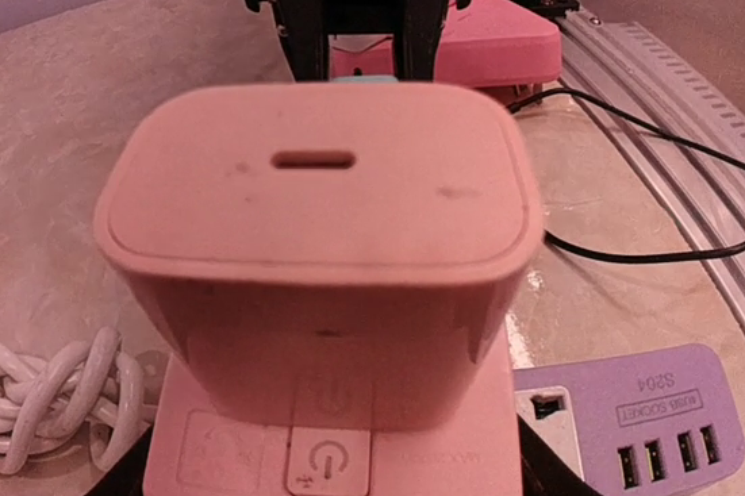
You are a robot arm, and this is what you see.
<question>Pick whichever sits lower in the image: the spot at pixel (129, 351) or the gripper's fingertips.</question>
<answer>The gripper's fingertips.</answer>
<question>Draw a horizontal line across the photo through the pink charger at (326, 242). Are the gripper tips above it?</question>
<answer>No.</answer>
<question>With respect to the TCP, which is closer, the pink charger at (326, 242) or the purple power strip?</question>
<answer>The pink charger.</answer>
